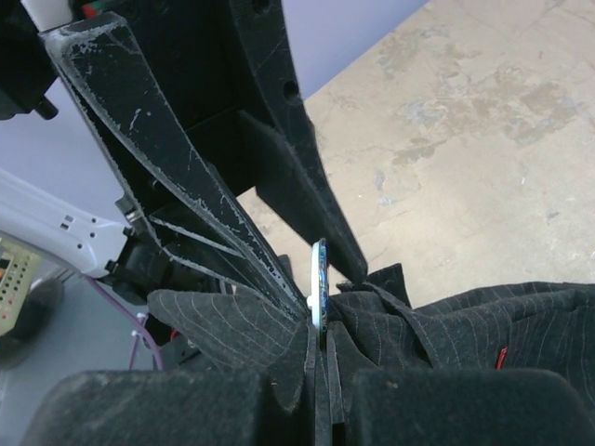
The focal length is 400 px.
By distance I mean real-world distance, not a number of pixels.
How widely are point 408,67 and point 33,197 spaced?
53.7 cm

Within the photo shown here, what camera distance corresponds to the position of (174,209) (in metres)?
0.174

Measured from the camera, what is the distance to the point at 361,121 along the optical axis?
2.035 feet

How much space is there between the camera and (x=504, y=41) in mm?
533

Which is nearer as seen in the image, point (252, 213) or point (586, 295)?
point (586, 295)

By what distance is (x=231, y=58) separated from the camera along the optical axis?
15.3 centimetres

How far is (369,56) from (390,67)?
0.234 ft

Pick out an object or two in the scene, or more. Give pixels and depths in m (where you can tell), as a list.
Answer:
- tiny red tag (500,358)
- brooch (319,283): 0.142 m

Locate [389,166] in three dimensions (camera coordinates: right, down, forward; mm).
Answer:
(124, -75, 536)

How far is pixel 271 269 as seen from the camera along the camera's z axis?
150 mm

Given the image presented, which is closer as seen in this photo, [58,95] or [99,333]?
[58,95]

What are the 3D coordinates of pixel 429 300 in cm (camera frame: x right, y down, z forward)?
(13.6, 7.9, 40.2)

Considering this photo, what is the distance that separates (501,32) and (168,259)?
563mm

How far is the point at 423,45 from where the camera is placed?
2.078 ft

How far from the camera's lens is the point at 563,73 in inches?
17.66

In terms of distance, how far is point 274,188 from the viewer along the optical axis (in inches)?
7.18

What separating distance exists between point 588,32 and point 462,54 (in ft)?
0.517

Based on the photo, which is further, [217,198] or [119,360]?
[119,360]
